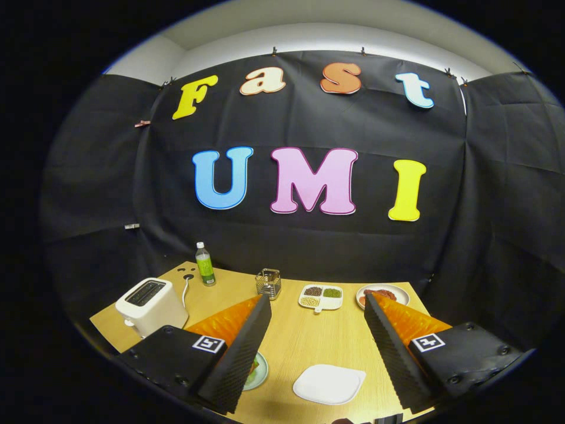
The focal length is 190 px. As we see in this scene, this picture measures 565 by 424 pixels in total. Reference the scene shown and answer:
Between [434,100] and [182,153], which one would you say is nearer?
[434,100]

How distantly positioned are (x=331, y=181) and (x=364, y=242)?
1.109 feet

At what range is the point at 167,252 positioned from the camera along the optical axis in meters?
1.070

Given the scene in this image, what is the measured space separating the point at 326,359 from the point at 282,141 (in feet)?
2.971

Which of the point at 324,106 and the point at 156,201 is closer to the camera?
the point at 324,106

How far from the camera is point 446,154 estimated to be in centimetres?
62.6

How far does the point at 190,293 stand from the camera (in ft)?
2.211

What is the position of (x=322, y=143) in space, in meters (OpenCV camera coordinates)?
(0.158, -0.335, 0.759)

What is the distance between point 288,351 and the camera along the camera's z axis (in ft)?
1.250

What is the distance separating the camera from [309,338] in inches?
16.90

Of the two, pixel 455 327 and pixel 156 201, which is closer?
pixel 455 327

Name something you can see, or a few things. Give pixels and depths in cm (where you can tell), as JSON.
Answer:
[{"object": "greens", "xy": [255, 368]}, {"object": "table", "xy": [298, 338], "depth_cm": 43.3}, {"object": "toaster", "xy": [150, 304]}]

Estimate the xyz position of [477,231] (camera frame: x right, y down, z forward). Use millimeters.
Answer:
(886, 92, 543)

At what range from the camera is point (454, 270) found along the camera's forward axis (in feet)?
2.042

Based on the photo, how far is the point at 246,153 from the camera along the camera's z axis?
840 millimetres

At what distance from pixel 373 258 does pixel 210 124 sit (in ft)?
3.660

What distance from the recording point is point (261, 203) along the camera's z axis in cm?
85.4

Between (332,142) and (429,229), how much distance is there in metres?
0.634
